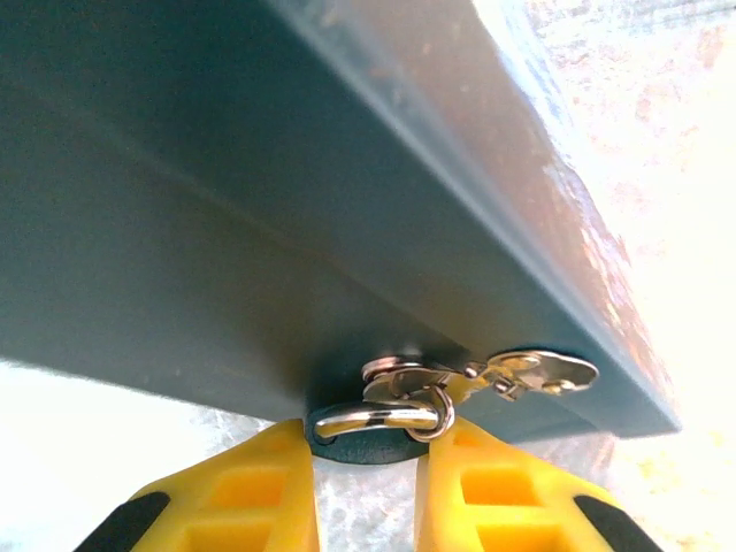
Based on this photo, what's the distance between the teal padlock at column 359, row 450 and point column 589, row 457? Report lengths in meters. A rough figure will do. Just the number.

0.50

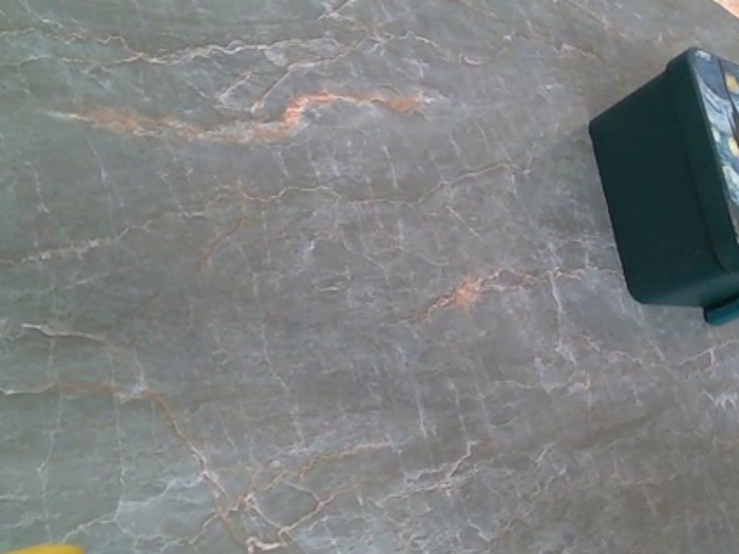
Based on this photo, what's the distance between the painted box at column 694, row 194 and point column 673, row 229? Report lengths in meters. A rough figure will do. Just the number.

0.02

